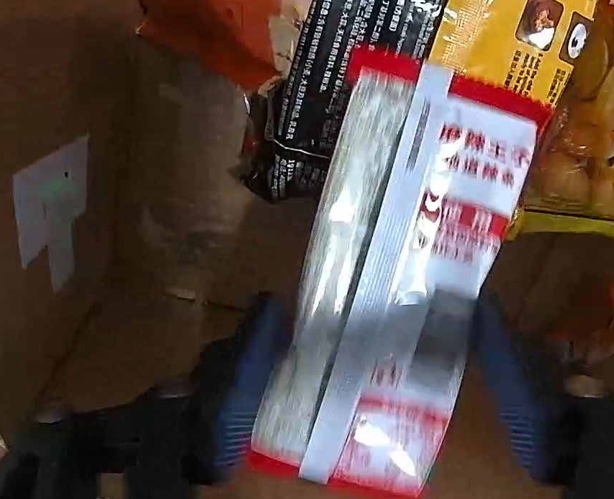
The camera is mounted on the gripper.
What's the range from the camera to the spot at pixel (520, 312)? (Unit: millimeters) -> In this image, the depth of the spot at pixel (520, 312) is roughly 205mm.
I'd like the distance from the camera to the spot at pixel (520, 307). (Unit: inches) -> Along the camera's viewing axis, the spot at pixel (520, 307) is 8.0in out.
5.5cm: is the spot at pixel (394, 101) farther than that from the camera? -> yes
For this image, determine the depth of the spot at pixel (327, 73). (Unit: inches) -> The camera is separated from the spot at pixel (327, 73) by 4.7in.
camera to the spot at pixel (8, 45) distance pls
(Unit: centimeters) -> Seen from the camera, the spot at pixel (8, 45) lies at a depth of 7.6cm.
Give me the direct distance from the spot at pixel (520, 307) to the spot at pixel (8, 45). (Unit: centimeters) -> Straight-line distance, the spot at pixel (520, 307) to the spot at pixel (8, 45): 22.9cm.
